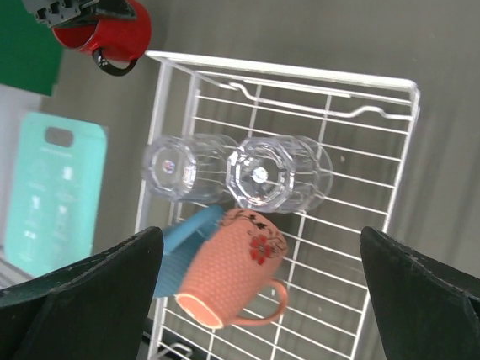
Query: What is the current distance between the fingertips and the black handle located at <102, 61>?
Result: around 360 mm
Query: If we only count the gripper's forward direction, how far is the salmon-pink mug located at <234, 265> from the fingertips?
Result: around 60 mm
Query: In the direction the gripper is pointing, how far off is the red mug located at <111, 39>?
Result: around 304 mm
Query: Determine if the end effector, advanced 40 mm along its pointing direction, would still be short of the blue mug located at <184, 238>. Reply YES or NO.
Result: YES
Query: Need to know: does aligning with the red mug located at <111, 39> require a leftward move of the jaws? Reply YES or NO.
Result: YES
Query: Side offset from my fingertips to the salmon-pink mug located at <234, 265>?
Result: left by 28 mm
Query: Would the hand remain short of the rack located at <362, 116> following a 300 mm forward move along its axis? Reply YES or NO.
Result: NO
